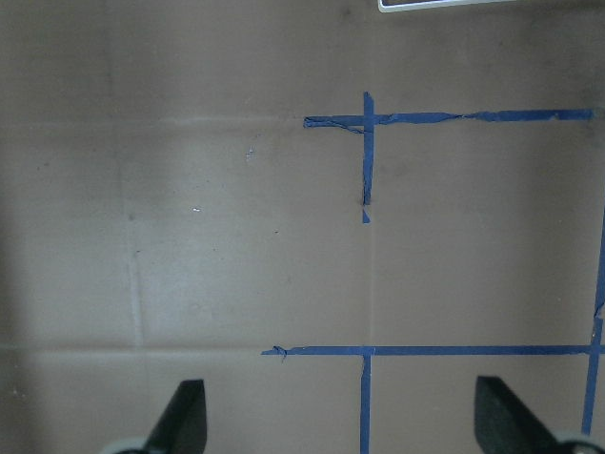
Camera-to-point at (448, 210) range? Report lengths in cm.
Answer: 44.6
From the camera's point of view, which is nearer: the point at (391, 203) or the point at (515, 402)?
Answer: point at (515, 402)
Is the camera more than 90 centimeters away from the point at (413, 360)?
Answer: no
